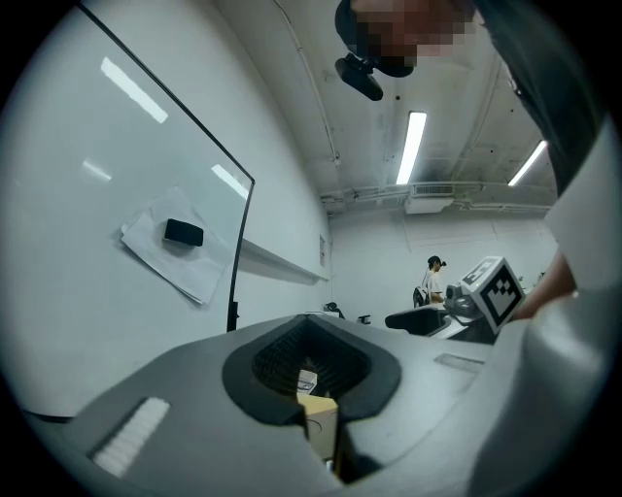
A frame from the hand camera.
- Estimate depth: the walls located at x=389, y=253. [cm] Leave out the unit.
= 308
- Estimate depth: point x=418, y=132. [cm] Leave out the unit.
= 128
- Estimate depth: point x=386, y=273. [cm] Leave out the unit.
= 296
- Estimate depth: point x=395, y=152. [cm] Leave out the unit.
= 215
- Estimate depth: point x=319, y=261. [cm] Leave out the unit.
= 249
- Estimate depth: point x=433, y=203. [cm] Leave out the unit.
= 263
